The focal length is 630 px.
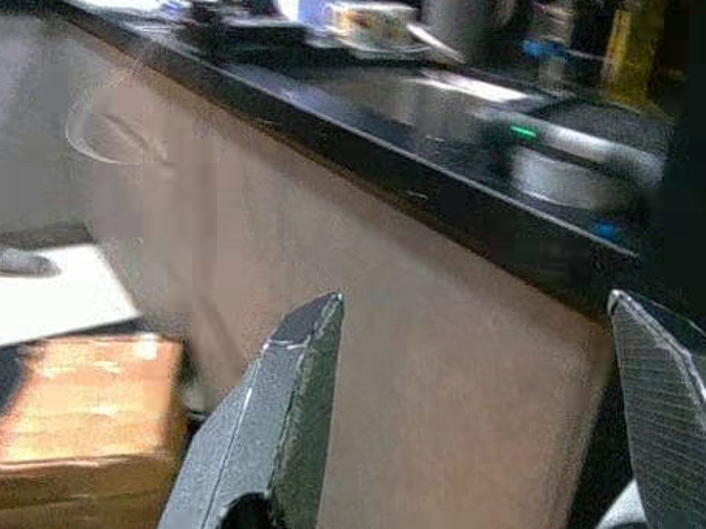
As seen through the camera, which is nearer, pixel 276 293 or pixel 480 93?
pixel 276 293

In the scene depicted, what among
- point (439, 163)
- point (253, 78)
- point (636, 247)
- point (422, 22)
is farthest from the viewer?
point (422, 22)

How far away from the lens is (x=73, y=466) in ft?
3.370

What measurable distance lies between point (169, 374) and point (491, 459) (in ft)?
2.658

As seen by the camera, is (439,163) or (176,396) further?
(176,396)

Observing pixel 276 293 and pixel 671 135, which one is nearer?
pixel 671 135

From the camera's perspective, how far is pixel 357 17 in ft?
4.202

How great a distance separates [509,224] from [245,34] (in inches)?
27.64

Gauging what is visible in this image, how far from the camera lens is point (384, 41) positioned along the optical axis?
4.253 feet

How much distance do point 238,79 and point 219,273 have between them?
353mm

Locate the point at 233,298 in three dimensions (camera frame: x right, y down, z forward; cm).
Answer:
(-19.4, 5.5, 105.7)

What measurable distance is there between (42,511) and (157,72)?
759 millimetres

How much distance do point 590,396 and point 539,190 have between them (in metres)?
0.157

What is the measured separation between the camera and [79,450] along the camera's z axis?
105.5cm

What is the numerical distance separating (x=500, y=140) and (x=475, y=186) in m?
0.051

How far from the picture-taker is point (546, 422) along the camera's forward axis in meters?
0.489

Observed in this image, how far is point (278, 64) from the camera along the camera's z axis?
41.05 inches

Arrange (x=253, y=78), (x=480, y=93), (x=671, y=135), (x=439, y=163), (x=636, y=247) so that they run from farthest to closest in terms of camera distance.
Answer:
(x=480, y=93)
(x=253, y=78)
(x=439, y=163)
(x=636, y=247)
(x=671, y=135)

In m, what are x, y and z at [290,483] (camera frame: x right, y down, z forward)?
(-0.007, 0.025, 0.074)

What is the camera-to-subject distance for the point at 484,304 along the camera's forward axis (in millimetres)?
528

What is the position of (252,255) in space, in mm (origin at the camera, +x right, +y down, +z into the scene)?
(-149, -15, 962)

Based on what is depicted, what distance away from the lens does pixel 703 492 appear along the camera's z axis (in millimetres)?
72

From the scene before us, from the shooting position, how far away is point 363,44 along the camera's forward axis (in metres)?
1.284
